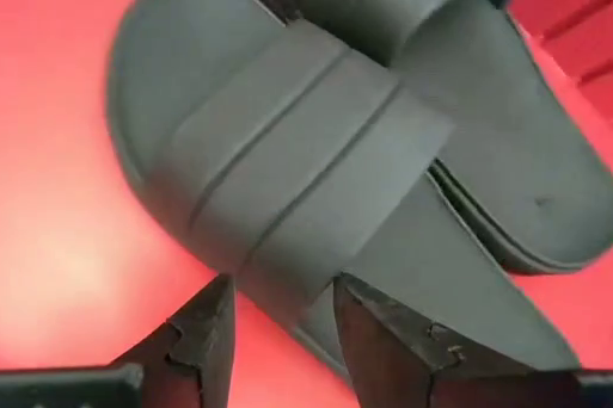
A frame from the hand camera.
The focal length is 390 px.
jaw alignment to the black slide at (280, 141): left by 0.1 cm and up by 3.7 cm
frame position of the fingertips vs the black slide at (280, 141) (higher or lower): lower
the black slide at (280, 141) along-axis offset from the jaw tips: 2.5 cm
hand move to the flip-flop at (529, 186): right by 13.0 cm, up by 0.5 cm and forward by 9.0 cm
